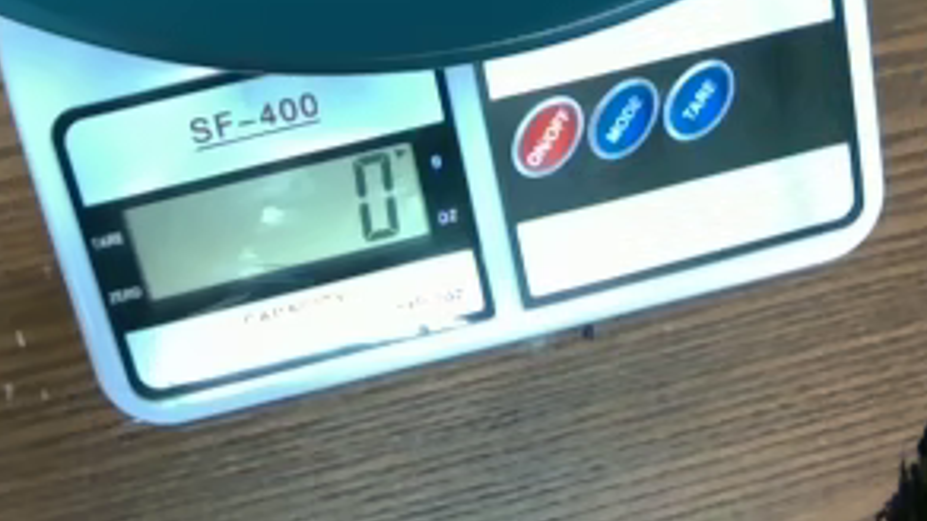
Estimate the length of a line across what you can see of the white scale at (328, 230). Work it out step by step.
Physical size ~ 15.2 cm
Opposite edges: (49, 224), (874, 114)
Size in pixels = sqrt((874 - 49)**2 + (224 - 114)**2) = 832 px
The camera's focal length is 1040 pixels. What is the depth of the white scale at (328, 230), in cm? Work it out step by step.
Distance from the camera = focal length * physical size / size in pixels = 1040 * 15.2 / 832 = 19.0 cm
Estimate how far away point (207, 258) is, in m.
0.186
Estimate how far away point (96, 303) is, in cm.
18.6
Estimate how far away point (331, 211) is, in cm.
18.6
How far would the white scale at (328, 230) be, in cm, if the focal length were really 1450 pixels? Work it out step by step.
Distance from the camera = focal length * physical size / size in pixels = 1450 * 15.2 / 832 = 26.5 cm
